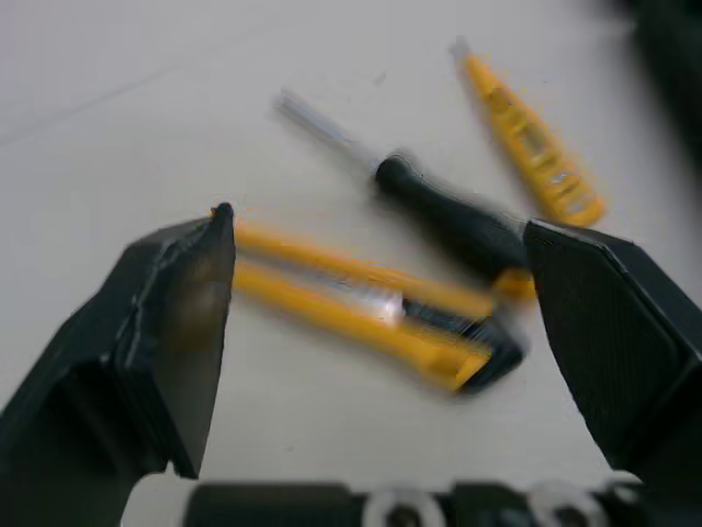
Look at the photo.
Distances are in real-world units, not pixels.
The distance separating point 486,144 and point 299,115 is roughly 10.7 centimeters.
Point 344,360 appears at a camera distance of 17.0 centimeters.
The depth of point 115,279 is 6.5 centimeters.
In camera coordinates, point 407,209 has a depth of 21.0 centimeters.
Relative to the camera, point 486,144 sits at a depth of 22.8 centimeters.
